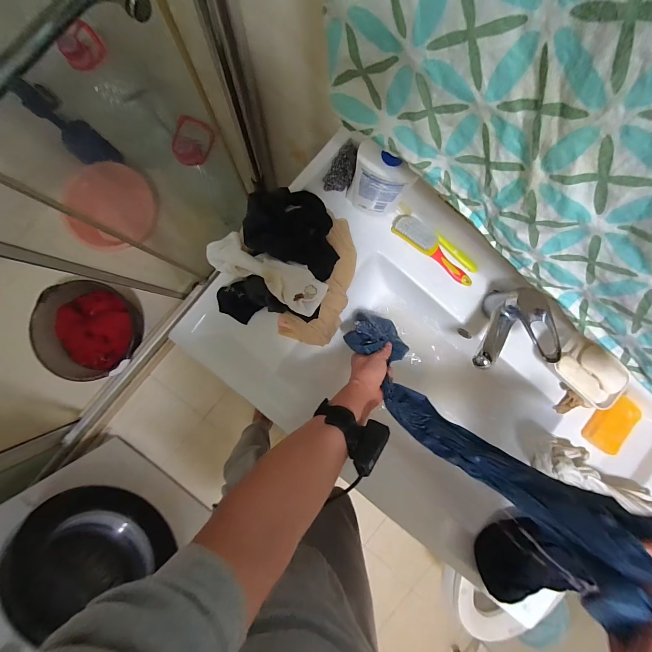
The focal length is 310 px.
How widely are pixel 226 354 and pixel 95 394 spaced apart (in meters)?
0.972

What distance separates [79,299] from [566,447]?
1.565m

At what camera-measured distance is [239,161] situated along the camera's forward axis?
36.07 inches

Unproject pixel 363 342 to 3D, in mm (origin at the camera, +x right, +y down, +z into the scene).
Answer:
(68, 30, 545)

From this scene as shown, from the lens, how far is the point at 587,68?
133mm

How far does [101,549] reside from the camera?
89.6 cm

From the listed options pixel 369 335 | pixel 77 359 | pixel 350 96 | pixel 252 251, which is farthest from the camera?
pixel 77 359

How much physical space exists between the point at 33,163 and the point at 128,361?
78.5 centimetres

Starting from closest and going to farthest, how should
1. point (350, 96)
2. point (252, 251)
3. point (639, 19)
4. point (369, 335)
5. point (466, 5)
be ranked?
point (639, 19)
point (466, 5)
point (350, 96)
point (252, 251)
point (369, 335)

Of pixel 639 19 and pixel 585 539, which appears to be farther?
pixel 585 539

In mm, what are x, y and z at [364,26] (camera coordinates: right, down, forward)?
(22, -174, 178)

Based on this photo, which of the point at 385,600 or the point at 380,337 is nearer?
the point at 380,337

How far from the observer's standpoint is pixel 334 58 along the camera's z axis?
0.657ft

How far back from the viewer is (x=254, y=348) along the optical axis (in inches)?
21.36

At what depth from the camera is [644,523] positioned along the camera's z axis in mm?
308

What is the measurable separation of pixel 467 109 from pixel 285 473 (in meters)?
0.351

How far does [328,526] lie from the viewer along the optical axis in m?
0.690

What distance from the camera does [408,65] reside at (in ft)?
0.605

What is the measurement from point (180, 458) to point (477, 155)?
1.492m

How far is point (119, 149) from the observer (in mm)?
1076

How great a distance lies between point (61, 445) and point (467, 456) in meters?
1.457

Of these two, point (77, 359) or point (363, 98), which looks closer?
point (363, 98)

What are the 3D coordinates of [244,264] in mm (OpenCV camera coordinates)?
(-128, -97, 480)
